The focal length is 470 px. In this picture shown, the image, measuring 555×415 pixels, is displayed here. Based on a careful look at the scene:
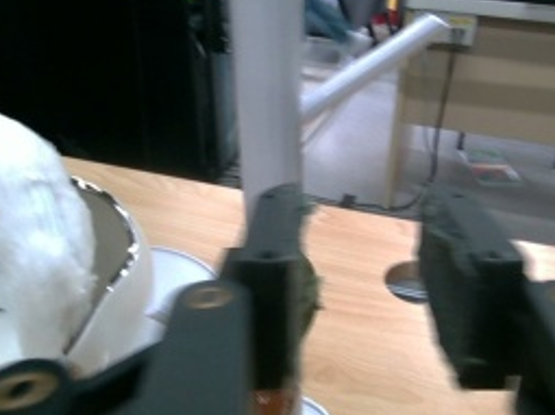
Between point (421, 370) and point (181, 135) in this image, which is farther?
point (181, 135)

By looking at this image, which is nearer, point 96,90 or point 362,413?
point 362,413

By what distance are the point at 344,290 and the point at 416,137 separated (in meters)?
1.88

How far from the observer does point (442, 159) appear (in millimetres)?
1974

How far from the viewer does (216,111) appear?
5.316 feet

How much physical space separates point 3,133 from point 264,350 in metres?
0.18

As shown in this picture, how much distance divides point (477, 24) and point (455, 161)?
0.81m

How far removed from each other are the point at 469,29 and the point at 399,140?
0.41 m

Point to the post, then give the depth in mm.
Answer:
(264, 68), 132 mm

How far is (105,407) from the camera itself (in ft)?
0.22

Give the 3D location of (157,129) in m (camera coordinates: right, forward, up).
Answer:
(-0.366, 1.504, 0.244)

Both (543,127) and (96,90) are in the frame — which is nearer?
(543,127)

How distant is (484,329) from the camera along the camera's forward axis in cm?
7.4

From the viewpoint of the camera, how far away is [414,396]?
278mm

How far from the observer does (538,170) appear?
74.35 inches

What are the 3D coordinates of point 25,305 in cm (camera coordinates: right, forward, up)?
(-10.0, 20.0, -3.9)

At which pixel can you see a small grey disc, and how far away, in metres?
(403, 281), 0.366 metres

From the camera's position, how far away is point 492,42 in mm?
1245

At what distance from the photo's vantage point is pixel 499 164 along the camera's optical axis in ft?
6.37
